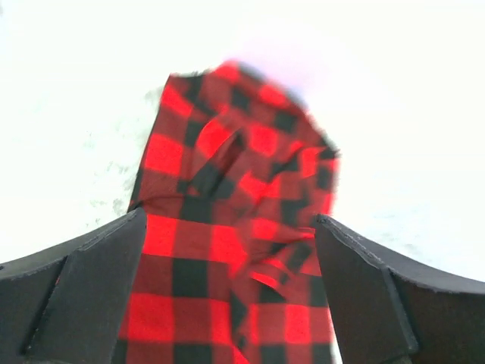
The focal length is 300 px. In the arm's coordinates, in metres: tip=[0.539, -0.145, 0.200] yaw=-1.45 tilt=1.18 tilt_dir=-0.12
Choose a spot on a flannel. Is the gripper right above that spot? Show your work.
Flannel: pixel (235, 178)
Going straight down, the gripper lands at: (143, 235)
Error right in the image ≈ 0.092 m
Error up in the image ≈ 0.069 m
Image right, in the arm's axes = (cos(yaw), sin(yaw)) = (cos(-1.45), sin(-1.45)) = (0.121, -0.993)
Image up, in the arm's axes = (-sin(yaw), cos(yaw)) = (0.993, 0.121)
Move = error right × image right + error up × image up = 0.092 × (0.121, -0.993) + 0.069 × (0.993, 0.121) = (0.080, -0.083) m
Target = tip + move = (0.539, -0.145) + (0.080, -0.083) = (0.619, -0.228) m
Length of the move = √(0.080² + (-0.083)²) = 0.115 m
Lined up (within 0.02 m)? 0.115 ≥ 0.02, so no
